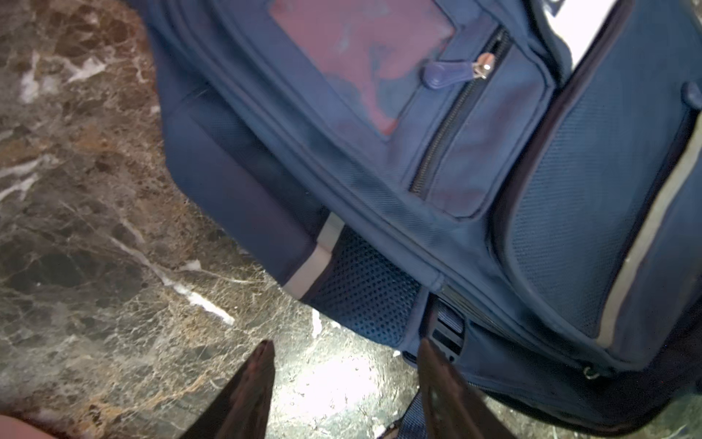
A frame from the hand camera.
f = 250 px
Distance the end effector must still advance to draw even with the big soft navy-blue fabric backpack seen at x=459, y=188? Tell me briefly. About 6.2 centimeters, forward only.
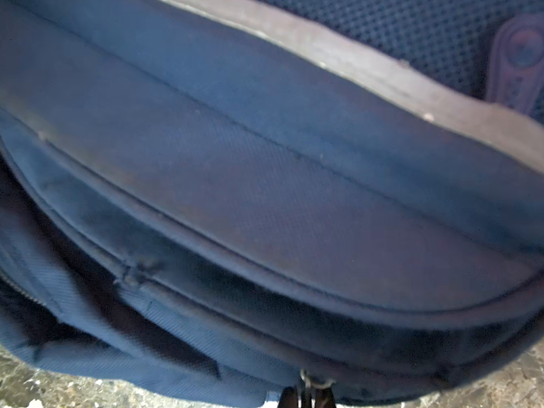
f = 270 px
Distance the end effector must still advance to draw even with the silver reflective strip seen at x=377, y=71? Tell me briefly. About 1.6 centimeters, forward only.
